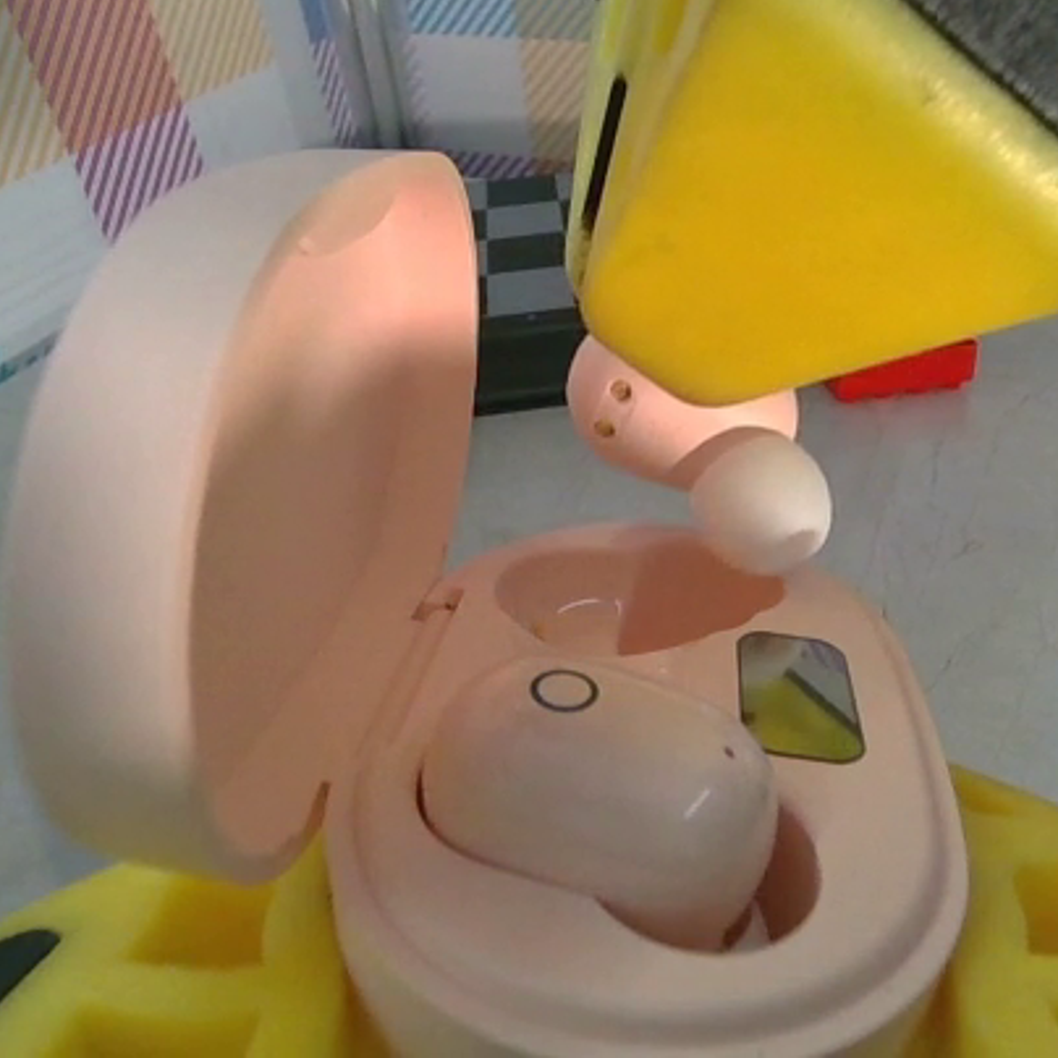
Could you tell me how far apart the seated earbud at (593, 807) and the held earbud at (711, 459) really are?
=> 4.0 centimeters.
Depth of the empty well at (582, 590) from the viewer?
=> 9.2 centimeters.
The seated earbud at (593, 807) length?
=> 2.1 centimeters.
Which one's further back, the seated earbud at (593, 807) or the held earbud at (711, 459)?
=> The held earbud.
Which one is closer to the lens, the open charging case at (881, 904) or the pink earbud at (750, 493), in this image?
=> The open charging case.
